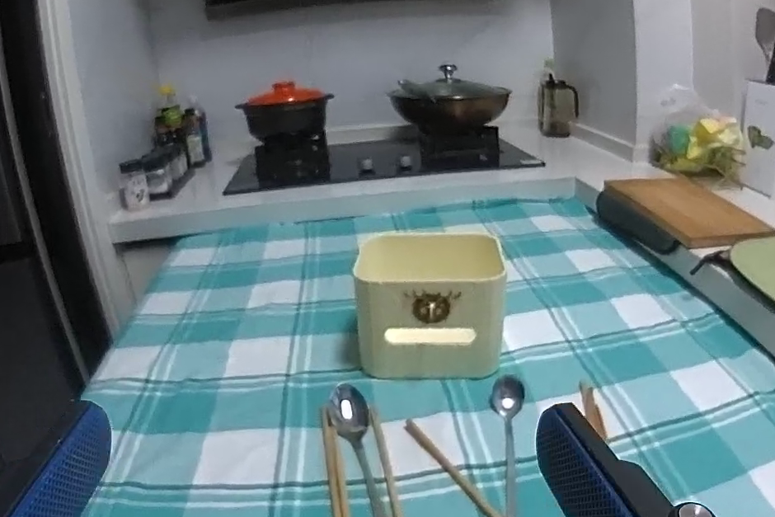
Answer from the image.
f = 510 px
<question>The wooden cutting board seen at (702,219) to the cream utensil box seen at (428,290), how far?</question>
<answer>~54.4 centimetres</answer>
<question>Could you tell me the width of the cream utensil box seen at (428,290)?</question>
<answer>~15.3 centimetres</answer>
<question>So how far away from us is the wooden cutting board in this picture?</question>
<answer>~65.7 centimetres</answer>
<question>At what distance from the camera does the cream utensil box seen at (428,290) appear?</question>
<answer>~50.8 centimetres</answer>
